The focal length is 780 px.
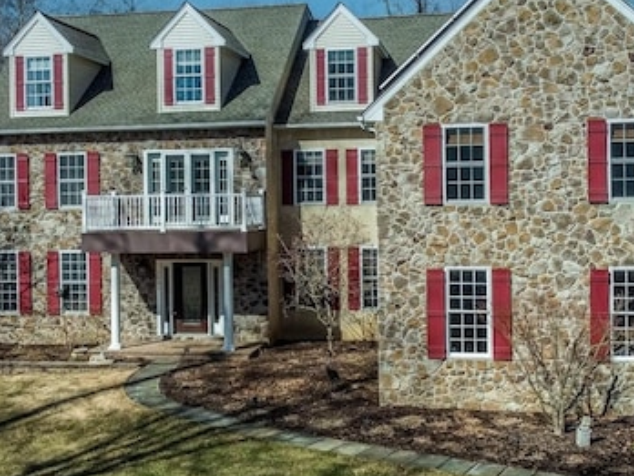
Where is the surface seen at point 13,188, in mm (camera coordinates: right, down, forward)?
(-8734, -1417, 22782)

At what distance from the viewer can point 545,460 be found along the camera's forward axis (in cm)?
1160

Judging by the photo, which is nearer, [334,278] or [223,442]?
[223,442]

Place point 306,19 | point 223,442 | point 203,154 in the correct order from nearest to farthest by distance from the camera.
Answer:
point 223,442, point 203,154, point 306,19

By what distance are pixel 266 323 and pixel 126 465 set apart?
31.4 ft

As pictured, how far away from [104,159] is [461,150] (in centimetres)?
1154

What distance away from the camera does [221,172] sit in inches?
848

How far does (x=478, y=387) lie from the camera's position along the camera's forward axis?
1444 cm

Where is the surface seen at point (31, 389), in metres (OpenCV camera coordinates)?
(-6.18, 3.28, 17.14)

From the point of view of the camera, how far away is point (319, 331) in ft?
72.4

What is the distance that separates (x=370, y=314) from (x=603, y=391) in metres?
8.53

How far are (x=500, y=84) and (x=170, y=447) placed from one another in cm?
854

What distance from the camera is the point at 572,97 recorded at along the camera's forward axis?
1398 centimetres

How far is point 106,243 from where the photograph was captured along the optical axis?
20.5m

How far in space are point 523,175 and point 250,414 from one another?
6.61 meters

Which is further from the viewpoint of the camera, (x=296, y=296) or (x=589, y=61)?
(x=296, y=296)

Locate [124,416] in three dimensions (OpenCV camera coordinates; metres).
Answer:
(-3.57, 3.31, 14.63)

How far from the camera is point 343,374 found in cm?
1725

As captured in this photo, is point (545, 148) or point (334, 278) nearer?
point (545, 148)

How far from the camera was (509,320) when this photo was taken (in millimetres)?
14213

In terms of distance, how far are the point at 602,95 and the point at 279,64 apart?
1133 cm

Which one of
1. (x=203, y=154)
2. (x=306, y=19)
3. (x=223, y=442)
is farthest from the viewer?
(x=306, y=19)

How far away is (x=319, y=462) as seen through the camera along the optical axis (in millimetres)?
11615
